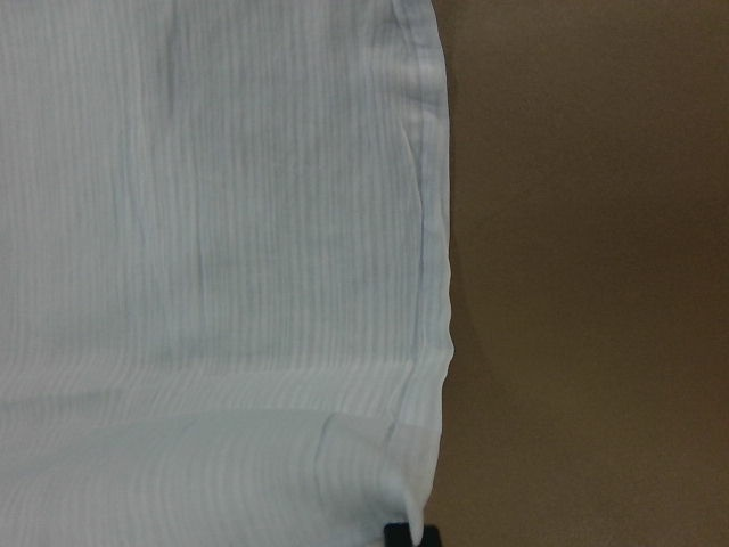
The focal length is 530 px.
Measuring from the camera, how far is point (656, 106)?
0.788 feet

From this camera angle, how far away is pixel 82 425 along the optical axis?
285mm

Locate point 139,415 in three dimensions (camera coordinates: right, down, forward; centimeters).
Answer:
(-12.0, 7.6, 28.0)

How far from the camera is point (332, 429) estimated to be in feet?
0.731

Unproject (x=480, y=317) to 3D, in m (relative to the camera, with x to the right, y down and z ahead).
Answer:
(0.056, 0.022, 0.259)

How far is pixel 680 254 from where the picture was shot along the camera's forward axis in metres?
0.243

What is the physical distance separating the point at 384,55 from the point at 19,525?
0.268 metres

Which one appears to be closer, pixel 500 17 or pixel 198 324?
pixel 500 17

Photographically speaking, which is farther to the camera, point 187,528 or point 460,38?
point 460,38

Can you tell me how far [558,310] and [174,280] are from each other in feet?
0.642

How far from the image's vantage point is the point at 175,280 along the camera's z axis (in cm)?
27.9

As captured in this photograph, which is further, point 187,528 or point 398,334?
point 398,334

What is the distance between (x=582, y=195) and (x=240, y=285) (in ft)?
0.572

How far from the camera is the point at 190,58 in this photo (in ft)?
0.879

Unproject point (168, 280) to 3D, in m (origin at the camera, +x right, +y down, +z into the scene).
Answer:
(-0.105, 0.005, 0.279)

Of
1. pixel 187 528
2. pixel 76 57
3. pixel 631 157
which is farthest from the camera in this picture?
pixel 76 57

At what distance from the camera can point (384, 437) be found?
221mm

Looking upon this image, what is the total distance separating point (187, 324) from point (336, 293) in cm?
8.3

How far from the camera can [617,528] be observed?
10.03 inches

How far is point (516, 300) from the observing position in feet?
0.838

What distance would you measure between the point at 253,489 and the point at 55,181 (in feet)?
0.655

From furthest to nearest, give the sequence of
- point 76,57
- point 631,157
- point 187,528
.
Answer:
1. point 76,57
2. point 631,157
3. point 187,528

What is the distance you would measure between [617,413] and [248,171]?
0.709ft
